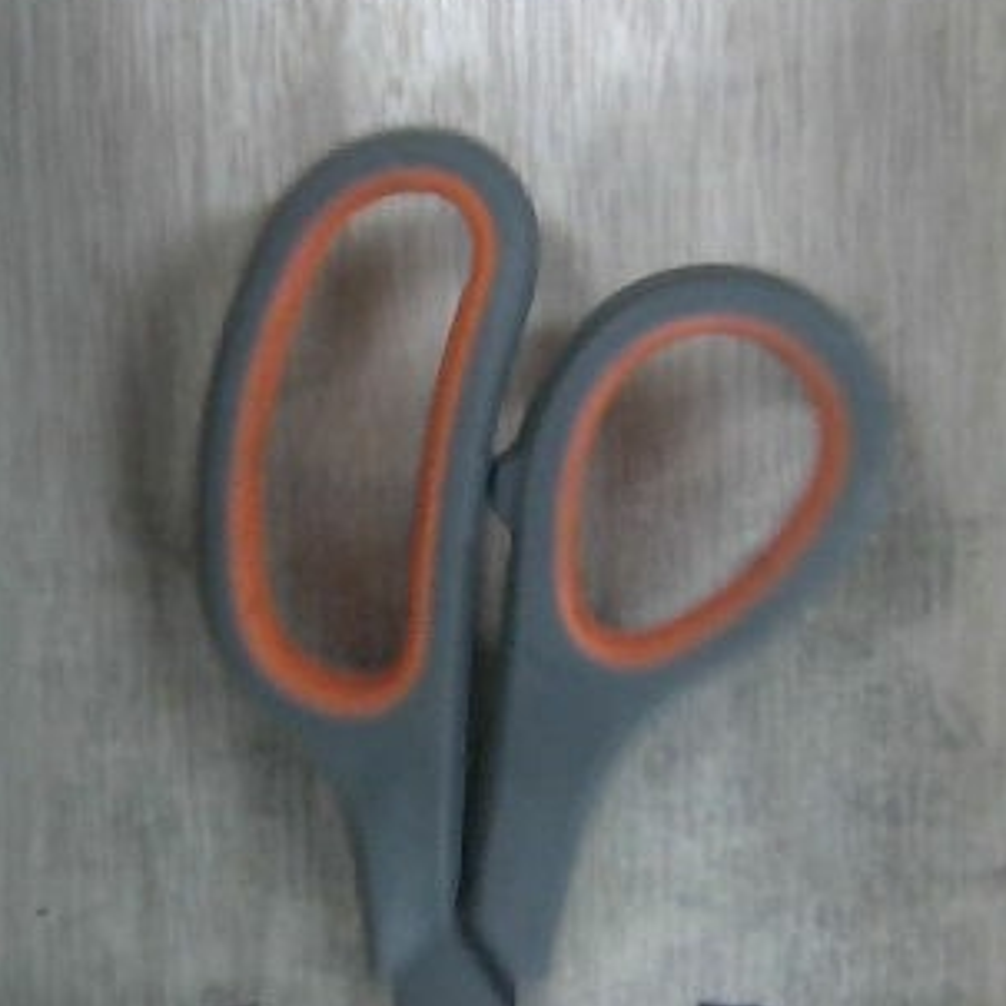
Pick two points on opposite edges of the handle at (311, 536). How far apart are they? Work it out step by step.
Physical size ~ 3.3 cm
Edges: (205, 523), (472, 557)
Apparent size = sqrt((472 - 205)**2 + (557 - 523)**2) = 269 px
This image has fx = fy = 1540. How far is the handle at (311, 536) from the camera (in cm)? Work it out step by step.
Depth = focal length * physical size / apparent size = 1540 * 3.3 / 269 = 18.9 cm
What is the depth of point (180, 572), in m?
0.194
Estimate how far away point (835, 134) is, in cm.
18.5
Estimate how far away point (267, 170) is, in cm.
18.6
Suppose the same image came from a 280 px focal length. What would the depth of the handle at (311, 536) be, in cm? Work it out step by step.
Depth = focal length * physical size / apparent size = 280 * 3.3 / 269 = 3.4 cm
